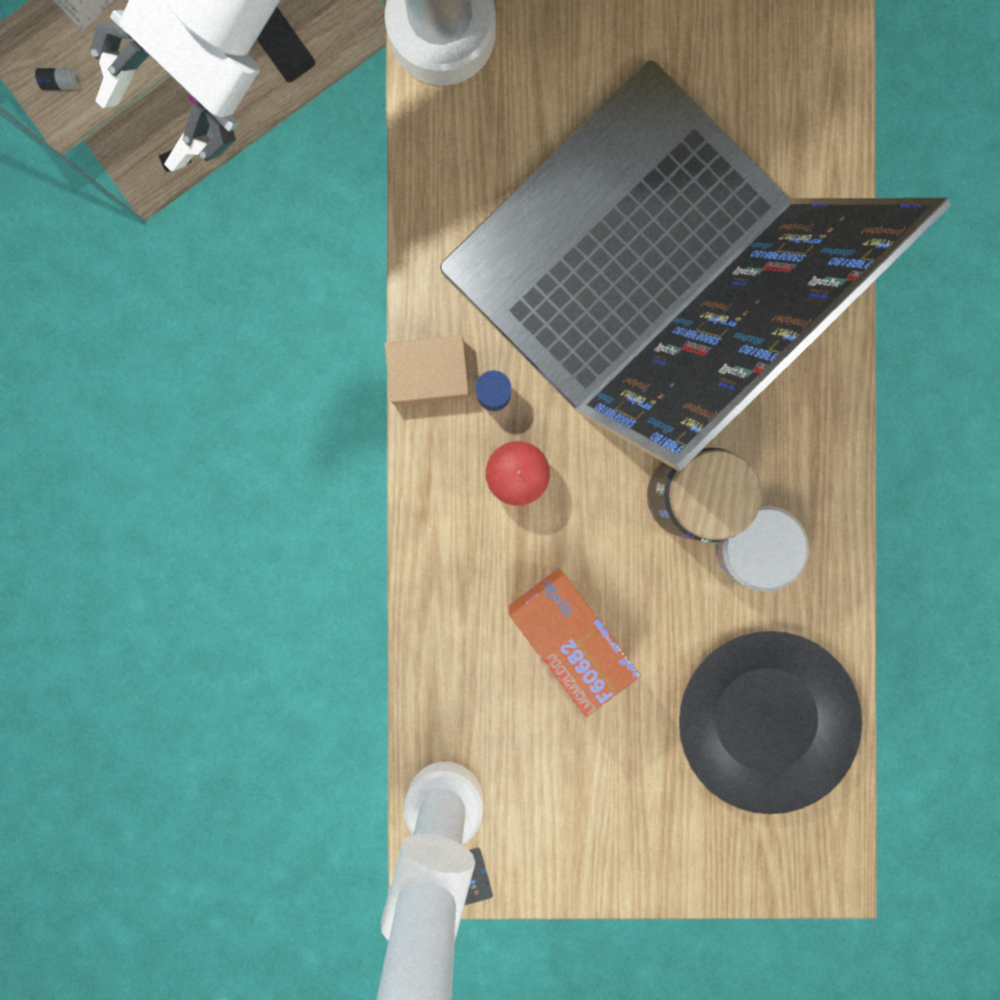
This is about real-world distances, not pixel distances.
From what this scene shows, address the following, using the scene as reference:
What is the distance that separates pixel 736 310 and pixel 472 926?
4.761 feet

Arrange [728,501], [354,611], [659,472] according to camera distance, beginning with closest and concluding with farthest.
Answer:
[728,501]
[659,472]
[354,611]

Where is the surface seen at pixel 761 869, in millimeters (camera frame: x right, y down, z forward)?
(269, 380, 784)

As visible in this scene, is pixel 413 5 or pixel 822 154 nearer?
pixel 413 5

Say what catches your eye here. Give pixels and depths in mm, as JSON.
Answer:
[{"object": "can", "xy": [765, 551], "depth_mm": 748}, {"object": "jar", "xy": [705, 496], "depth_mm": 676}]

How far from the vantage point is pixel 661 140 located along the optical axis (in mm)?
771

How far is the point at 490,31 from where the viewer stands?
0.750 metres

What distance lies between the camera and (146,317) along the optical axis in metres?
1.623

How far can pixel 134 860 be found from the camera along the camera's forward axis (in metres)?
1.624

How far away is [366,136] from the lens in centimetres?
162.2

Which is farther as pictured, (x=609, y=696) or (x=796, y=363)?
(x=796, y=363)

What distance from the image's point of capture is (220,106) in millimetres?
545

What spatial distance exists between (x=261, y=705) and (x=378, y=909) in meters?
0.501

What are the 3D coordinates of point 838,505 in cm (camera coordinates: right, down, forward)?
(34.8, 0.6, 78.3)

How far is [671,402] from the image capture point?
668 mm

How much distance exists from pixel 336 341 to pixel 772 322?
114.9 centimetres

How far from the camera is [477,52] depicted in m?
0.750

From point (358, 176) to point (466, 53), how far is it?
3.111 ft
